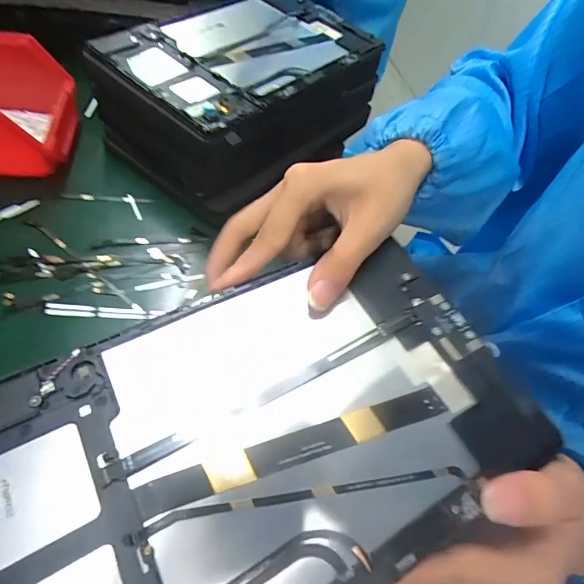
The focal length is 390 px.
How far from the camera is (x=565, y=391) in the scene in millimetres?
293

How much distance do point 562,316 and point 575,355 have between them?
0.029m

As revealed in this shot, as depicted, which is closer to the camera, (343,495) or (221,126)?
(343,495)

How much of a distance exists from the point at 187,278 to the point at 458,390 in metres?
0.214

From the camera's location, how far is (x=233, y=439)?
0.171m

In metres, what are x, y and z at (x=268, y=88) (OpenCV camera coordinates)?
(-0.020, -0.169, 0.329)

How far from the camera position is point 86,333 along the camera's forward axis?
0.910 ft

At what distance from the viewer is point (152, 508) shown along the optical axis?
153 millimetres

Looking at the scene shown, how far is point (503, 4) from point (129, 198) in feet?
3.064

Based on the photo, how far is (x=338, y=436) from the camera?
0.178m

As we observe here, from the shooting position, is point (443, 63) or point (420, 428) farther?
point (443, 63)

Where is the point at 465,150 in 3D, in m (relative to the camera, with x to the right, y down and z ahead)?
(0.112, -0.091, 0.254)

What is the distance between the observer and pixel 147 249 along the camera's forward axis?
0.322 meters

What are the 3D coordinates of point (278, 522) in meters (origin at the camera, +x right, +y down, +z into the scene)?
(-0.005, 0.093, 0.156)

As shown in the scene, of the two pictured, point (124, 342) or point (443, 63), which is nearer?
point (124, 342)

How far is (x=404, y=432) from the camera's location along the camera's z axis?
182mm

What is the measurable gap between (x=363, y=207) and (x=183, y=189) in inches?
7.13

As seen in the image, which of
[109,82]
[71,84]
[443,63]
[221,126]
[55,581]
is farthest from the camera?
[443,63]

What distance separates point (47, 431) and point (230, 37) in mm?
359

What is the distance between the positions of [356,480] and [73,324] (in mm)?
224

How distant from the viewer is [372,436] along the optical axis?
179 millimetres

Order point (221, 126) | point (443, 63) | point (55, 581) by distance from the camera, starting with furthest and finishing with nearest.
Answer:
1. point (443, 63)
2. point (221, 126)
3. point (55, 581)

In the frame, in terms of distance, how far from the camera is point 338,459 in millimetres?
172
